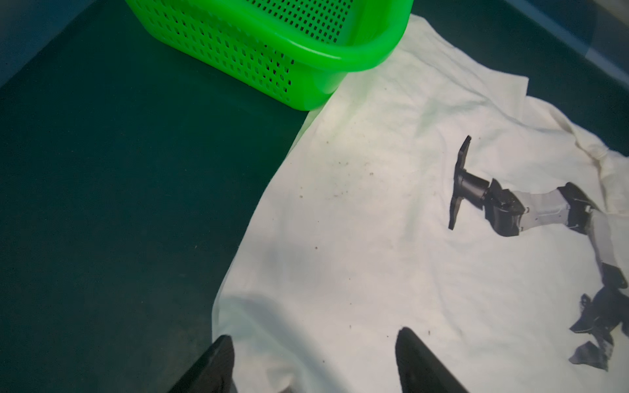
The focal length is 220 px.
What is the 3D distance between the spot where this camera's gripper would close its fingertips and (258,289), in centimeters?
10.5

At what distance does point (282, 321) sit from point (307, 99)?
19.2 centimetres

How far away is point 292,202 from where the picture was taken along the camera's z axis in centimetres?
21.3

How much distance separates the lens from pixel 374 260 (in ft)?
0.714

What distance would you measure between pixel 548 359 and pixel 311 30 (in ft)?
1.426

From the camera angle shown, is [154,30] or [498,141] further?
[498,141]

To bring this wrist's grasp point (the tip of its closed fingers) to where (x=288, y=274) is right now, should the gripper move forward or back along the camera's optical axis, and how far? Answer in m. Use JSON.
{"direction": "forward", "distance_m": 0.103}

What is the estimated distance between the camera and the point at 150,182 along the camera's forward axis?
0.190 m

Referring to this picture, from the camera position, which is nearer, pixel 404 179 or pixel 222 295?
pixel 222 295

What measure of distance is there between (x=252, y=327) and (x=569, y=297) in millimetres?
368

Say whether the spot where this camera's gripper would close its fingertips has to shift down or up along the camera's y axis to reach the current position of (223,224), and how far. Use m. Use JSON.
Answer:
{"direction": "up", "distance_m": 0.035}

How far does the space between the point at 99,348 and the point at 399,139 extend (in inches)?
12.77

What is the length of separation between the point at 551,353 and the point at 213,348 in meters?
0.353

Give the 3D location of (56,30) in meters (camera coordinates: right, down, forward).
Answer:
(-0.232, -0.151, 0.200)

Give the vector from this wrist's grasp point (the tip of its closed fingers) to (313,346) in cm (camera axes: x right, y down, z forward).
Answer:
(0.3, 6.2, 9.4)

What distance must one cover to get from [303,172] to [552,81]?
448 mm

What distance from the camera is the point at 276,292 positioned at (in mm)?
191

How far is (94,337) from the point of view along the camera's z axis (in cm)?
15.9

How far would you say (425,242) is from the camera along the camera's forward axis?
0.235m

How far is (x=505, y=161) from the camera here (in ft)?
0.936

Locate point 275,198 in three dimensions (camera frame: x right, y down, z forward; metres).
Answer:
(-0.034, -0.006, 0.210)

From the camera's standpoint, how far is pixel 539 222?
0.274 m

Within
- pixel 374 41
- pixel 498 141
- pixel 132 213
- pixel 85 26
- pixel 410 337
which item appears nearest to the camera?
pixel 410 337

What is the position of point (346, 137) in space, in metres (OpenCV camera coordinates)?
(0.039, -0.071, 0.242)

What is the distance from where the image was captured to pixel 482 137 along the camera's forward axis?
0.937ft

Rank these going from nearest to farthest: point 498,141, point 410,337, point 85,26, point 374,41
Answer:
point 410,337 → point 374,41 → point 85,26 → point 498,141

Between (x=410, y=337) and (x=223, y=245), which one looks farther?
(x=223, y=245)
